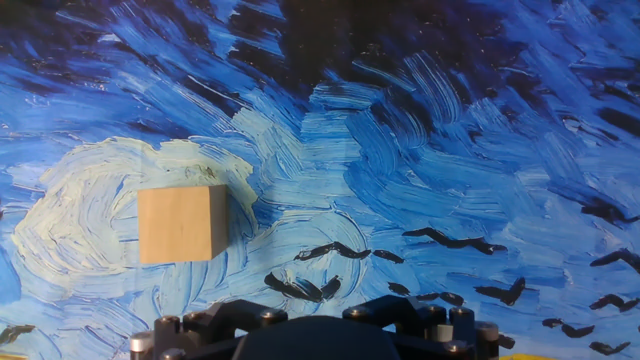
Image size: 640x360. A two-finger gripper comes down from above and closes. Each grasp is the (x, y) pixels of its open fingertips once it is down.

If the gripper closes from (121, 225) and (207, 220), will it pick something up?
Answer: No

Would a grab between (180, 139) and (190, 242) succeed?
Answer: No

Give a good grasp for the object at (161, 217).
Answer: [[180, 272], [188, 169]]

